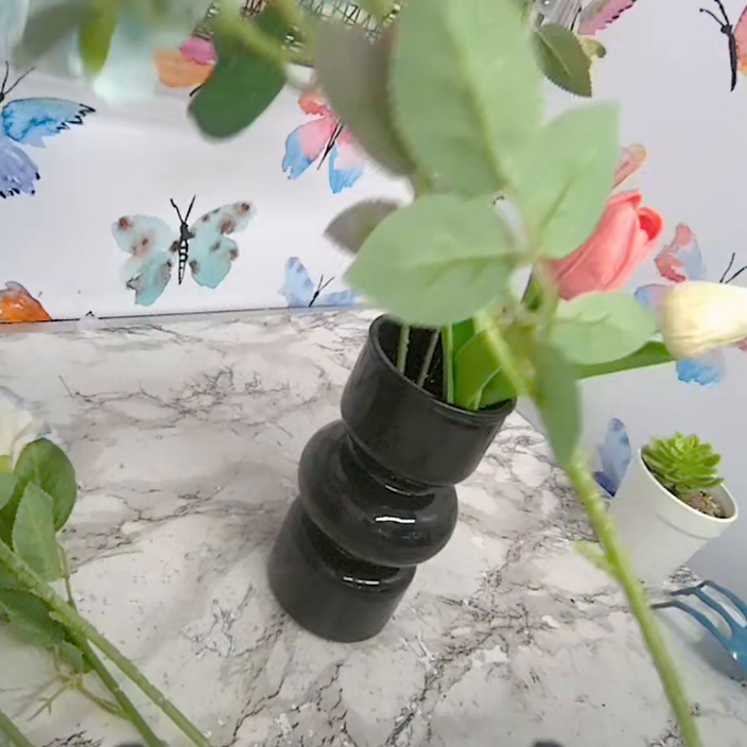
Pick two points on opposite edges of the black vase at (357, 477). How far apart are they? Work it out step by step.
Real size ≈ 10.0 cm
Edge pixels: (305, 449), (453, 530)
Size in pixels = √((453 - 305)² + (530 - 449)²) = 169 px
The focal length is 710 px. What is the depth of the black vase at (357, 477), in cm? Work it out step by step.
Distance = focal length · real size / size in pixels = 710 · 10.0 / 169 = 42.0 cm
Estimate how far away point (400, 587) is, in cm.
44.7
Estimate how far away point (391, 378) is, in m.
0.372
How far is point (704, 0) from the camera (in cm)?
70.0
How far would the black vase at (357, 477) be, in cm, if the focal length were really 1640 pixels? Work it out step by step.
Distance = focal length · real size / size in pixels = 1640 · 10.0 / 169 = 97.0 cm
